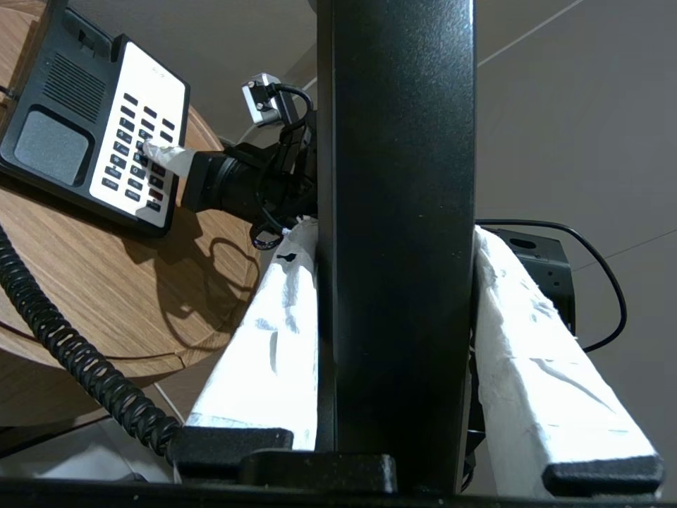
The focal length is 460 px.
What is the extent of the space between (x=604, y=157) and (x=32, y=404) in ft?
3.322

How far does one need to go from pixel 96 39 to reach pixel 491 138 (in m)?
0.828

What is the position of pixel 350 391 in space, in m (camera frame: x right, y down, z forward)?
(0.003, 0.035, 0.118)

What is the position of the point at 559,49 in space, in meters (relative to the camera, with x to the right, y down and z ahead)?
(0.475, -0.440, 0.968)

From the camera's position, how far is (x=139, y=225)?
44.7 cm

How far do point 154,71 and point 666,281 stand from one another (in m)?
0.933

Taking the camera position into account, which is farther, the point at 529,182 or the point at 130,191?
the point at 529,182

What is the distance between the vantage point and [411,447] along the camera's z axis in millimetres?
121

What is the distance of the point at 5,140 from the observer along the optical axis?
0.365m

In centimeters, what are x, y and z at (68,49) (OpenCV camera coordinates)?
(-25.5, -19.4, 43.7)

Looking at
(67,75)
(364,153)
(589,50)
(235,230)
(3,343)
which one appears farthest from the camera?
(589,50)

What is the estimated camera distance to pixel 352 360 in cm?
11.8

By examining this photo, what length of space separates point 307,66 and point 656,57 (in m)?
0.681

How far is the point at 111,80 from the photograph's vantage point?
1.531ft

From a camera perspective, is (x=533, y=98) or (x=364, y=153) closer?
(x=364, y=153)

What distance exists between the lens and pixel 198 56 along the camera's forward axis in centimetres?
77.4

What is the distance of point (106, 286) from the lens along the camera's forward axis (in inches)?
16.48

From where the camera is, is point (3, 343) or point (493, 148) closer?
point (3, 343)

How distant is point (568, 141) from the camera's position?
952mm

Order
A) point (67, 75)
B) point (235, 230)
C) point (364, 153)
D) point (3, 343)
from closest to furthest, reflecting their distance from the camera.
point (364, 153) → point (3, 343) → point (67, 75) → point (235, 230)

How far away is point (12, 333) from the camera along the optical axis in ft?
1.109

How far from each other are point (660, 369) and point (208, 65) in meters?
1.005

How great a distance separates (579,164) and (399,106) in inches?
38.21
